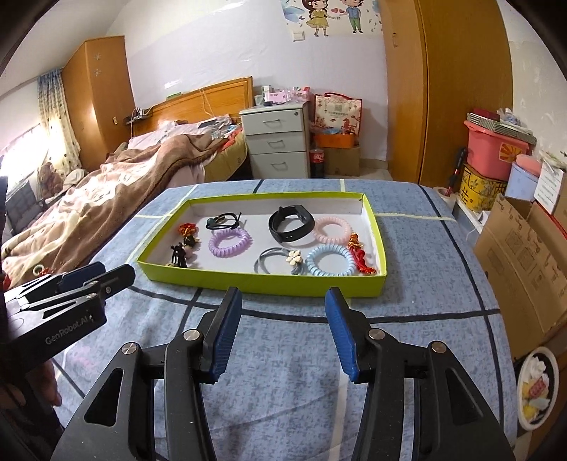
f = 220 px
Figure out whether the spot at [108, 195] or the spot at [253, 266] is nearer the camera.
the spot at [253, 266]
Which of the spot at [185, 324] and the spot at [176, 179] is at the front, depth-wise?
the spot at [185, 324]
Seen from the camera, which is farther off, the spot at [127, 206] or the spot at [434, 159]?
the spot at [434, 159]
